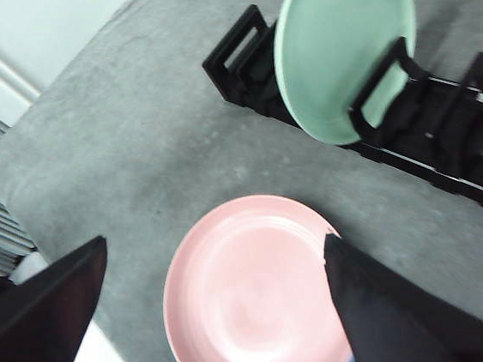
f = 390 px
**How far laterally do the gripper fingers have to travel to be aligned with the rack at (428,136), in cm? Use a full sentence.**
The sideways correction needed to align the end effector with the rack at (428,136) is 18.6 cm to the right.

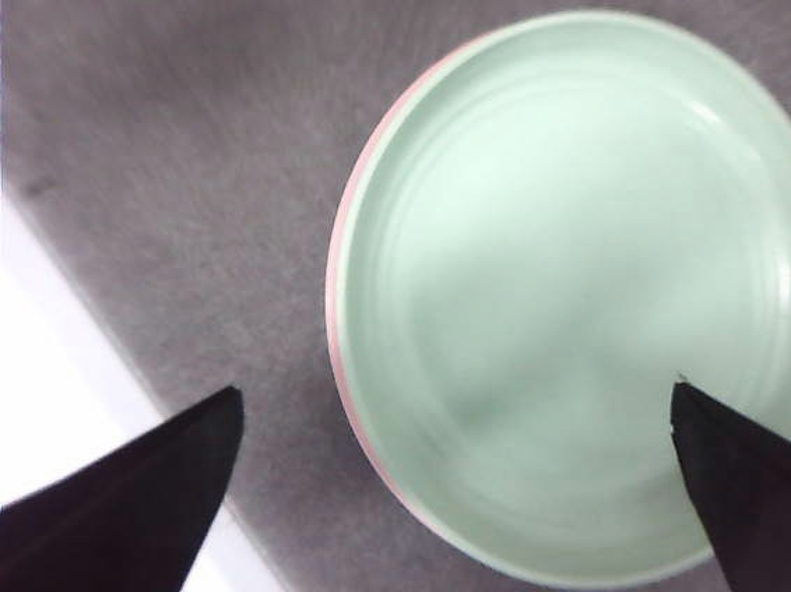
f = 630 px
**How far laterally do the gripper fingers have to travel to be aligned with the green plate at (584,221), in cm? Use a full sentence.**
The sideways correction needed to align the end effector with the green plate at (584,221) is 5.0 cm to the right.

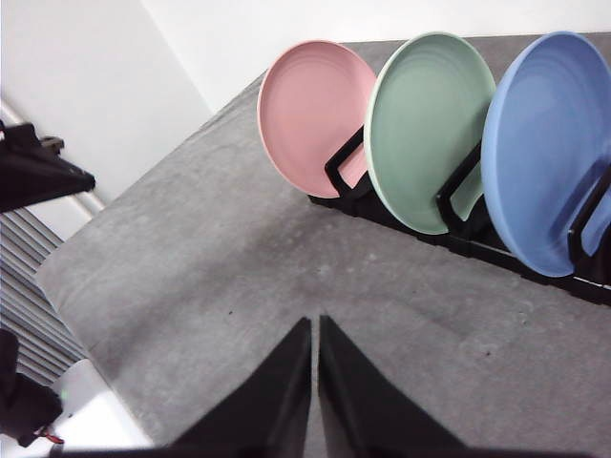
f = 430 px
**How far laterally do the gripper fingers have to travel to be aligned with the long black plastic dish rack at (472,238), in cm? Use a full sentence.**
The sideways correction needed to align the end effector with the long black plastic dish rack at (472,238) is 16.3 cm to the right.

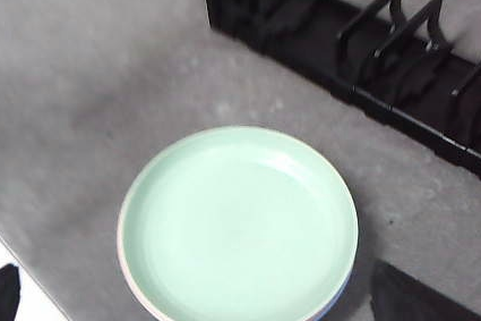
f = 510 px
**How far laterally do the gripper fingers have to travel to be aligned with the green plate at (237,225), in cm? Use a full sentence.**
The sideways correction needed to align the end effector with the green plate at (237,225) is 3.8 cm to the right.

